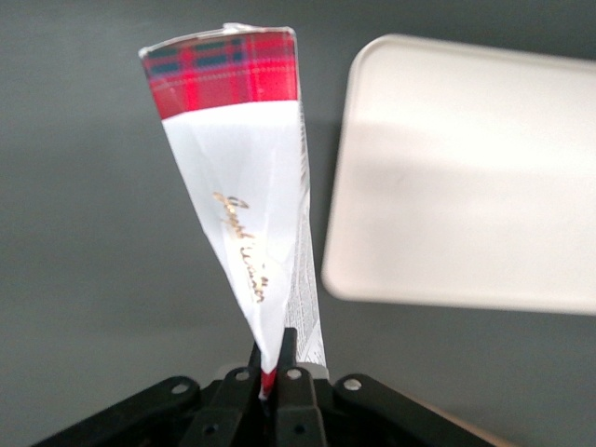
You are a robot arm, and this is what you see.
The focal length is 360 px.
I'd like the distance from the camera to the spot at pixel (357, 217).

38.7 cm

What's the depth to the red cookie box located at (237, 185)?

11.7 cm

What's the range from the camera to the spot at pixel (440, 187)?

38.3 cm

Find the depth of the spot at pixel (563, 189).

39.1 cm

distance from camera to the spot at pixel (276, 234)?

12.1 cm

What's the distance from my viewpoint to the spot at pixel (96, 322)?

41.1 cm

